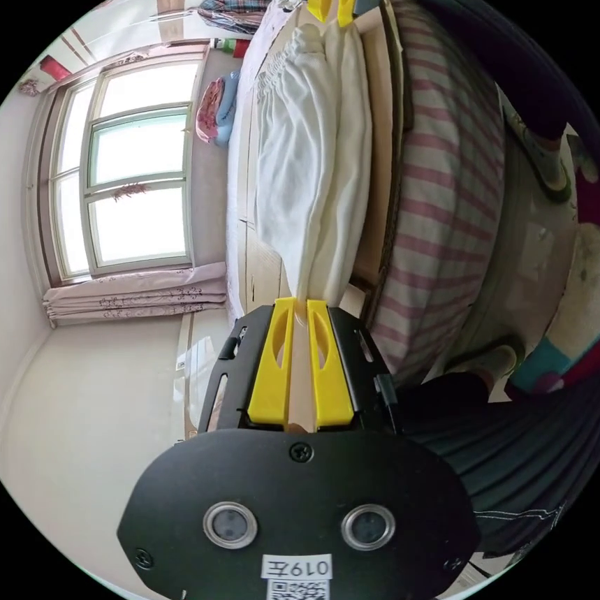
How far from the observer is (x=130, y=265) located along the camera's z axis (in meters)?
2.321

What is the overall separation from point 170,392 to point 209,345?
705mm

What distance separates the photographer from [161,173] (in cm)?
201.5

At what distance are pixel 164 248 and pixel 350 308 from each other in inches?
127.43

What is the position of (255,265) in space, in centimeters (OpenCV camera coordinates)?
(-20.8, -16.3, 89.4)

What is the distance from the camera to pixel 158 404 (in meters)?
1.393

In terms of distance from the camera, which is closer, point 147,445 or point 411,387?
point 411,387

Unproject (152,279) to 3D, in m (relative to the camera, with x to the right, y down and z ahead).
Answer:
(-2.065, -0.296, 2.289)

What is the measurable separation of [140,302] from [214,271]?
4.028 feet

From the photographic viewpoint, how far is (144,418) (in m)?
1.224

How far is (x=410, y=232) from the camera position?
0.211m

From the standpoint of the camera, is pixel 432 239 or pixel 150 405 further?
pixel 150 405

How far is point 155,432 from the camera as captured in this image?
45.34 inches

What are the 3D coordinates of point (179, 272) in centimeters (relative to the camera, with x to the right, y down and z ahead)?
(-168.1, -39.3, 243.6)

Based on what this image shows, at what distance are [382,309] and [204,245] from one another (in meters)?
2.805

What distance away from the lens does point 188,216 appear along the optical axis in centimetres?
228.1

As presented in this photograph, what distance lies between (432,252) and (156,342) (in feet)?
9.191

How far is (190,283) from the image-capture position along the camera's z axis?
254.6 centimetres

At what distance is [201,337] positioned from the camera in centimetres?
224.1

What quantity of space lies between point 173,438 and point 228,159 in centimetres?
298.0

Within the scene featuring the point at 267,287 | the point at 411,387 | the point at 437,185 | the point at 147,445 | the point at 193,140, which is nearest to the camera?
the point at 437,185

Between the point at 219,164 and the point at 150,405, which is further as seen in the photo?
the point at 219,164

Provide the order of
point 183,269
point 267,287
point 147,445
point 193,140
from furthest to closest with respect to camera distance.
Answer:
point 183,269, point 193,140, point 147,445, point 267,287
